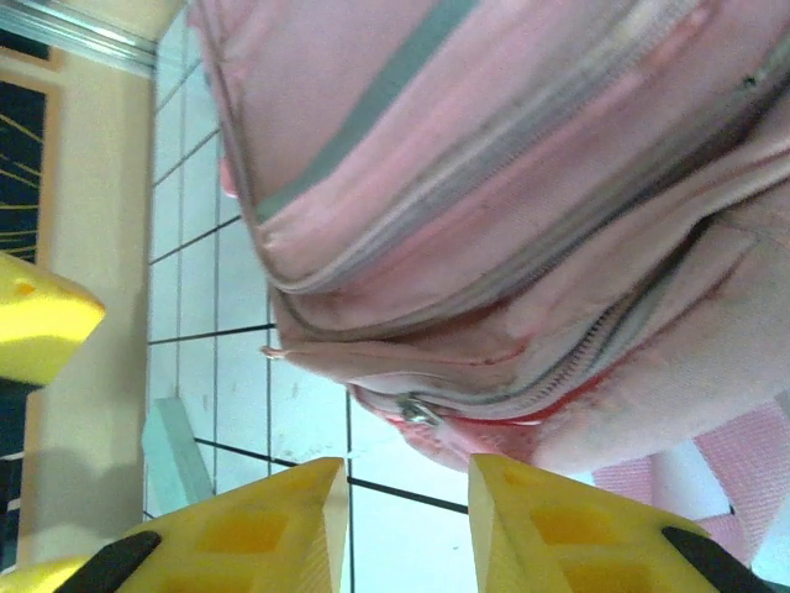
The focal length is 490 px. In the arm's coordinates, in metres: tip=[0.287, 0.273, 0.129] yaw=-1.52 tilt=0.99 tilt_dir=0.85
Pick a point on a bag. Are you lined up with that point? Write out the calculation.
Bag: pixel (516, 206)
Going straight down, the gripper lands at: (560, 449)
Offset right in the picture ≈ -0.008 m
Offset up in the picture ≈ 0.071 m
Picture right, in the arm's axes = (cos(yaw), sin(yaw)) = (cos(-1.52), sin(-1.52)) = (0.051, -0.999)
Picture up, in the arm's axes = (-sin(yaw), cos(yaw)) = (0.999, 0.051)
Move = offset right × picture right + offset up × picture up = -0.008 × (0.051, -0.999) + 0.071 × (0.999, 0.051) = (0.071, 0.012) m
New position = tip + move = (0.287, 0.273) + (0.071, 0.012) = (0.358, 0.285) m
Length of the move = √(0.071² + 0.012²) = 0.072 m
Lined up (within 0.02 m)? 0.072 ≥ 0.02, so no
